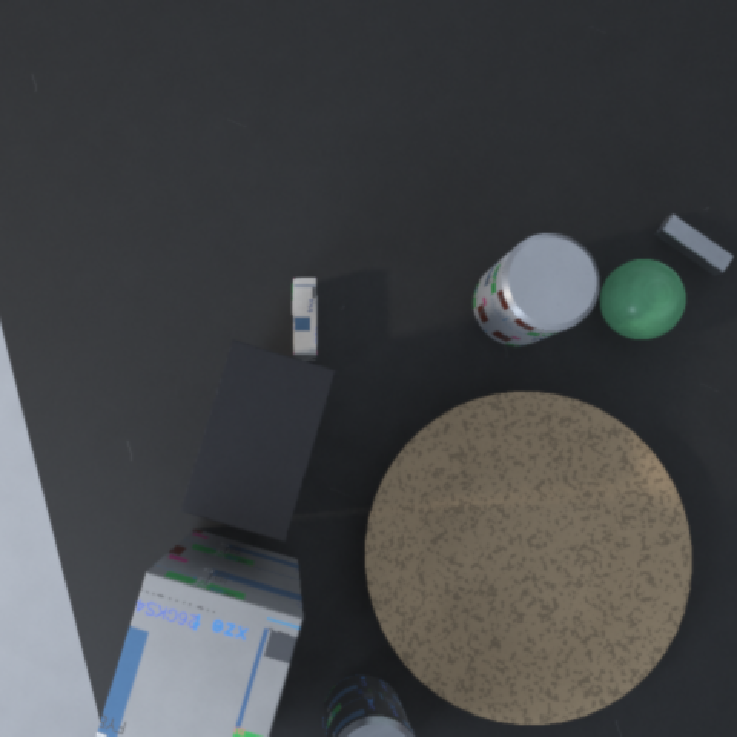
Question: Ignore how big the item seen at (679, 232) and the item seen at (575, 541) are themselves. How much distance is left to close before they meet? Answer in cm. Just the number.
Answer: 16.1

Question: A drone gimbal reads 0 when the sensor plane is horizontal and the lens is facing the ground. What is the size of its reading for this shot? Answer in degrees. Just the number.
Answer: 7

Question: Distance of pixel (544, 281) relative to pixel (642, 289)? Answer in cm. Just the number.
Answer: 10.3

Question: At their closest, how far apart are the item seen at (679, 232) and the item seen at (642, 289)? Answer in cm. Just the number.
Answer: 3.6

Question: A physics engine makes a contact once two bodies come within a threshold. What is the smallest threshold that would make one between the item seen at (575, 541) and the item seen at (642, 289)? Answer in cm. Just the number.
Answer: 6.5

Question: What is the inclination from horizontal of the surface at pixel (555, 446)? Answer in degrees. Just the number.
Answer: 28

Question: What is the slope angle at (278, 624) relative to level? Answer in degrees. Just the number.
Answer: 0

